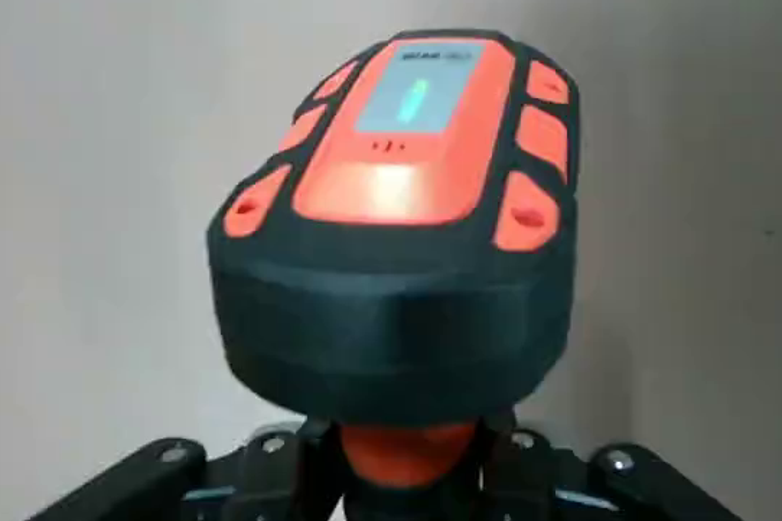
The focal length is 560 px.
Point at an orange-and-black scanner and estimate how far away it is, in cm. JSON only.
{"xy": [391, 259], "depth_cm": 7.9}
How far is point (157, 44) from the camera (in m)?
0.314
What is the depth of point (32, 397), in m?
0.321
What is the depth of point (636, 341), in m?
0.305
